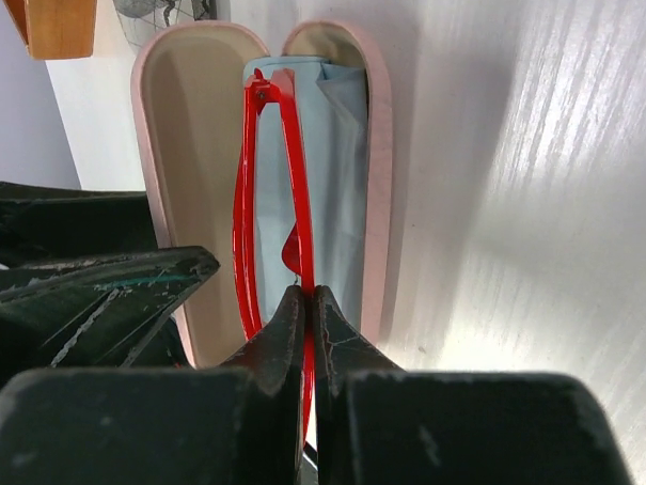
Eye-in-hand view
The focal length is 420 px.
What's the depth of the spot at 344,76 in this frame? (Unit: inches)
about 5.9 inches
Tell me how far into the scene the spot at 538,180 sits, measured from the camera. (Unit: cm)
about 12.4 centimetres
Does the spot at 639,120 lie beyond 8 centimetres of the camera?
yes
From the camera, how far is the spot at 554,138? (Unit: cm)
about 11.7 centimetres
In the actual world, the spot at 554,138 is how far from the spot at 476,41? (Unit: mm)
about 37 millimetres
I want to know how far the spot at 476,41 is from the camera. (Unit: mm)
about 124 millimetres
